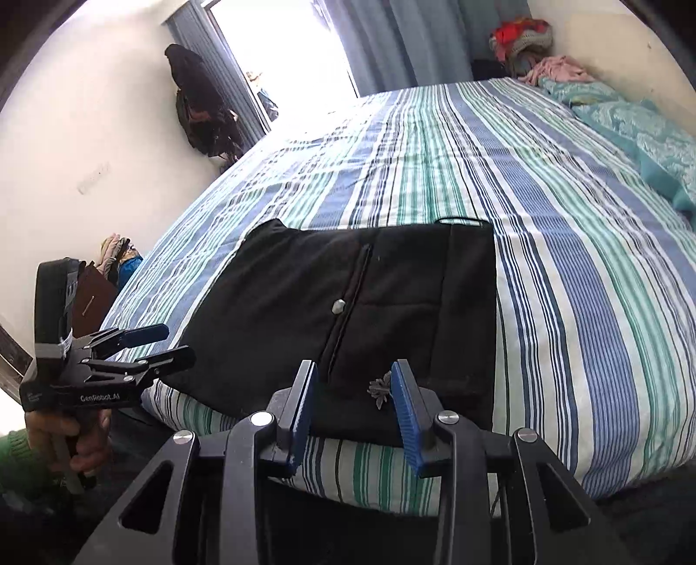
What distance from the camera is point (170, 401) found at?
0.821 feet

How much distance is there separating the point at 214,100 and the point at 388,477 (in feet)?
8.904

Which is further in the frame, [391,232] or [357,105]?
[357,105]

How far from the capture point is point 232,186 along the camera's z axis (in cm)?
78.3

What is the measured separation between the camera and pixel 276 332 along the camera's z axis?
8.51 inches

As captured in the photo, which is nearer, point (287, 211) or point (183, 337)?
point (183, 337)

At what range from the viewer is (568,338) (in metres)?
0.171

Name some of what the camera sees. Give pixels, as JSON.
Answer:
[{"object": "bright doorway", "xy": [290, 54]}]

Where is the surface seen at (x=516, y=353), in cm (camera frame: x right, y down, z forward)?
(13.2, 4.3, 18.3)

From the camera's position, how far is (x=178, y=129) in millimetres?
1753

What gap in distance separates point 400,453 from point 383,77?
2543mm

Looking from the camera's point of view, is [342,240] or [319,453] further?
[342,240]

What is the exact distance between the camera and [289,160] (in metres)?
0.749

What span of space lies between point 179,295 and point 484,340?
468mm

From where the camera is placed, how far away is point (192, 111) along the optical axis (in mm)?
1636

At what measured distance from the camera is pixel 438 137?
22.13 inches

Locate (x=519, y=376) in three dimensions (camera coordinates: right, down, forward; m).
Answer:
(0.128, 0.058, 0.170)

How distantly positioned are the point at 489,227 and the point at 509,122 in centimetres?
66.5
